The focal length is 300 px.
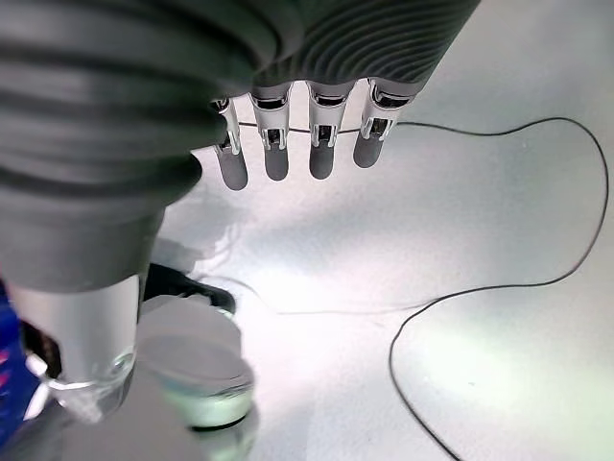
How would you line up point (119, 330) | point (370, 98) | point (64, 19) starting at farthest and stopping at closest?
1. point (370, 98)
2. point (119, 330)
3. point (64, 19)

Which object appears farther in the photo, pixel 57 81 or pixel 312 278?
pixel 312 278

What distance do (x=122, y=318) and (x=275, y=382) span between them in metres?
0.548

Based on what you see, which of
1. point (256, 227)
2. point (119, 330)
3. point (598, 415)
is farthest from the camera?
point (598, 415)

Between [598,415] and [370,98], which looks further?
[598,415]

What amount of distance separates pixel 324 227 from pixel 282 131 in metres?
0.448

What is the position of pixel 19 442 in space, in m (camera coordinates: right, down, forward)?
(-0.121, 0.088, 0.133)

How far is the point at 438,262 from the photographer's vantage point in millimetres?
653

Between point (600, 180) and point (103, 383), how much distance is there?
1.134 m

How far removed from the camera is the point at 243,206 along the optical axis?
0.564 meters

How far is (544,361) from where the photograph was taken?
71.2cm

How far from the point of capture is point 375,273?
618 mm

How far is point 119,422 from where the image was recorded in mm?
140

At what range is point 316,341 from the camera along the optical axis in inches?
22.97

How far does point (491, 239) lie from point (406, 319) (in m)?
0.278

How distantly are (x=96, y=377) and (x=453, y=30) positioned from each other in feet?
0.374

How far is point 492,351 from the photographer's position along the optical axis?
67.4 centimetres

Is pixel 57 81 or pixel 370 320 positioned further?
pixel 370 320

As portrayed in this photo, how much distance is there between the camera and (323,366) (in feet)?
1.909

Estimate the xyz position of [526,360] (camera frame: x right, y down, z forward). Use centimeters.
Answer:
(53.8, 26.6, 69.8)

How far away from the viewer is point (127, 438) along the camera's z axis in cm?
13.6

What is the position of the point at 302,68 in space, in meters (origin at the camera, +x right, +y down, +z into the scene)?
(0.003, -0.041, 0.072)

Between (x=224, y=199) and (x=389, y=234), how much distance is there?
34.0 cm
